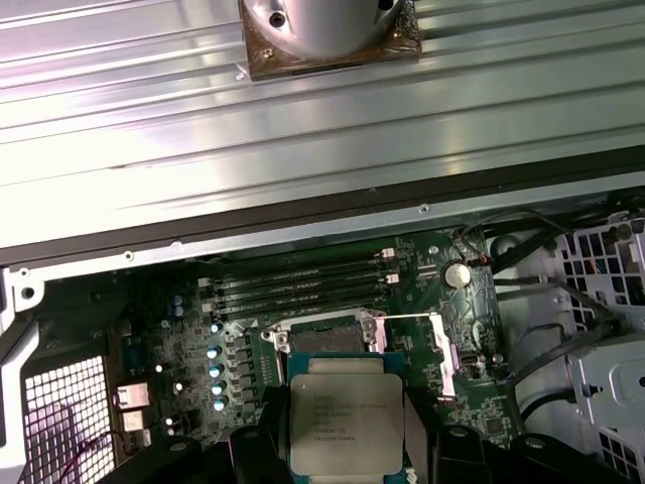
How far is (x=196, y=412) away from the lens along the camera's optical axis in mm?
321

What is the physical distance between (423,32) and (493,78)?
0.074 meters

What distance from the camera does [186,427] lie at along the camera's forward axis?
0.317 metres

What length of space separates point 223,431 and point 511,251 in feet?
0.921

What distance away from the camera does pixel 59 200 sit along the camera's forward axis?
0.356m

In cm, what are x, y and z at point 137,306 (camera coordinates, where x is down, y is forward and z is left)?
(4.9, 32.9, 15.3)

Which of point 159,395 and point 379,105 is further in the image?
point 379,105

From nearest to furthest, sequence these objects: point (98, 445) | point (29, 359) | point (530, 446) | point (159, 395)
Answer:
1. point (530, 446)
2. point (29, 359)
3. point (98, 445)
4. point (159, 395)

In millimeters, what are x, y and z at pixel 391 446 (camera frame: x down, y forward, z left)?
(75, 150, -26)

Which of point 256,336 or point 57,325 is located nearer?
point 57,325

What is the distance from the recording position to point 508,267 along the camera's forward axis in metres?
0.340

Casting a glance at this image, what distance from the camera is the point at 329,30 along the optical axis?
12.78 inches

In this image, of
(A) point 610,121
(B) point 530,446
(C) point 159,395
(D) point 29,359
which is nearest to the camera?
(B) point 530,446

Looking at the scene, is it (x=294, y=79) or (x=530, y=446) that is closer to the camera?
(x=530, y=446)

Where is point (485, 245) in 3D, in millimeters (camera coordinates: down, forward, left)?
(-1, 327, -134)

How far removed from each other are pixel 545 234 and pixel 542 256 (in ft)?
0.073

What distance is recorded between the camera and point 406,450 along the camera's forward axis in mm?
156

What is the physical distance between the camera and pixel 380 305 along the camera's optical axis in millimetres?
326

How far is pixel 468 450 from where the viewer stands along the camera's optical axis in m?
0.093

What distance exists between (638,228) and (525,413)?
167 mm

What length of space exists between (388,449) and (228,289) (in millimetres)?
208

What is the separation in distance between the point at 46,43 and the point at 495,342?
0.479 meters

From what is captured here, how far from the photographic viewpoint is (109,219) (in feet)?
1.158
